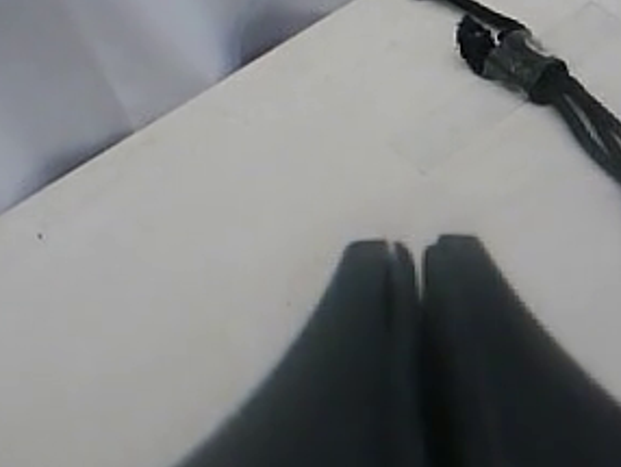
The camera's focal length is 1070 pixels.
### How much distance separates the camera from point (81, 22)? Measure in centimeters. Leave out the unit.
53.6

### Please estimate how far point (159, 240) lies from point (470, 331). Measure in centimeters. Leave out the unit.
46.4

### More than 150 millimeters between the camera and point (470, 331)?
No.

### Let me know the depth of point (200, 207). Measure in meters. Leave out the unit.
0.555

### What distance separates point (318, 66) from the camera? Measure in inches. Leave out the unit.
23.3

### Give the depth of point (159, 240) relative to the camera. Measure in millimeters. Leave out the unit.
549

